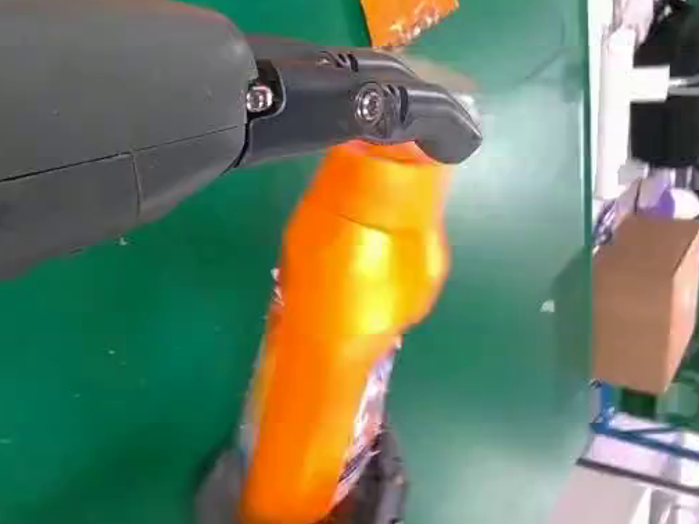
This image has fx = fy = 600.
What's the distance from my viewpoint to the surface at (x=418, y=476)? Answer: 58.8cm
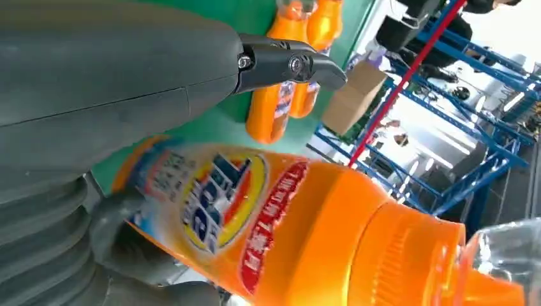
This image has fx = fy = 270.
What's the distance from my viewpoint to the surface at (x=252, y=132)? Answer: 60.4cm
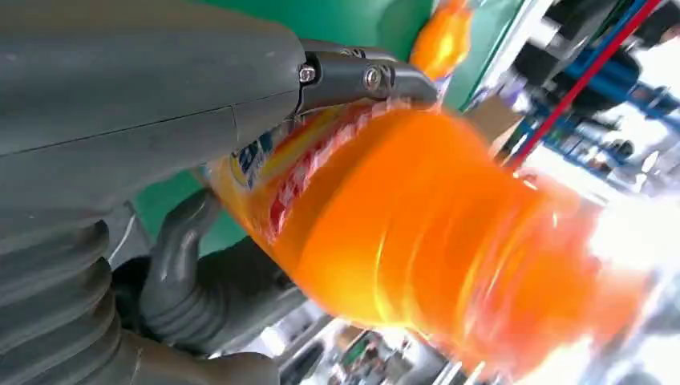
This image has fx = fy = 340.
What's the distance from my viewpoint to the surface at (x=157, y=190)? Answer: 35.6cm
